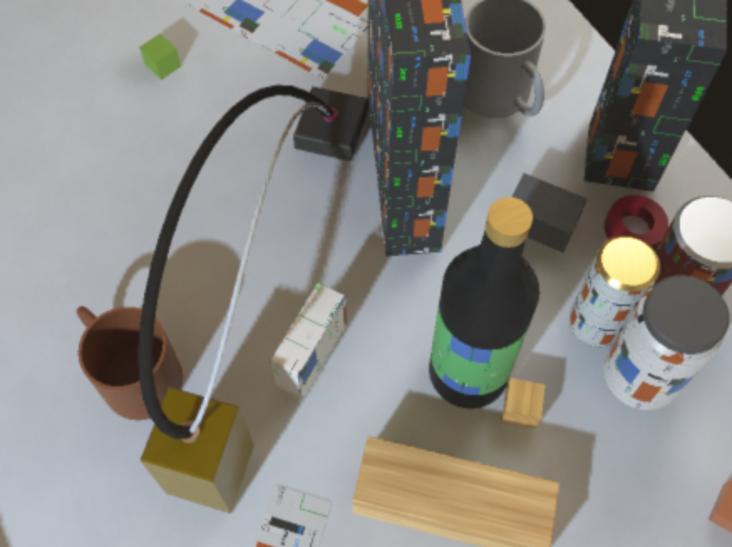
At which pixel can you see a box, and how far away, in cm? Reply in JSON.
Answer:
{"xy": [310, 340], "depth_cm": 85.6}

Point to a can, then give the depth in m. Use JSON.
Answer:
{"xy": [613, 290], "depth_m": 0.817}

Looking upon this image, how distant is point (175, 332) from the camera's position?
0.934 meters

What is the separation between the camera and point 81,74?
3.527 feet

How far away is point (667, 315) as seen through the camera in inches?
30.57

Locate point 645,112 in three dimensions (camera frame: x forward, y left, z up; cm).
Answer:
(88.9, -26.1, 15.1)

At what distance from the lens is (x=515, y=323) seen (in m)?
0.732

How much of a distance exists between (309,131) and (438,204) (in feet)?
0.649

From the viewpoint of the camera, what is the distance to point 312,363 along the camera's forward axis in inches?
34.37

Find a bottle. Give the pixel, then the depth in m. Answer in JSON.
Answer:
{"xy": [484, 310], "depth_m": 0.720}

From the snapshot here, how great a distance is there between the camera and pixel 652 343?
2.579ft

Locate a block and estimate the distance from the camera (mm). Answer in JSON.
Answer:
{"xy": [159, 56], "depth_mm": 1046}

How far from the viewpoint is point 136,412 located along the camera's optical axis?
87.3 cm

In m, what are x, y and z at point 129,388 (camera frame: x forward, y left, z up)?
(0.818, 0.205, -0.100)

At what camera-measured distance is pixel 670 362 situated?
0.789 metres
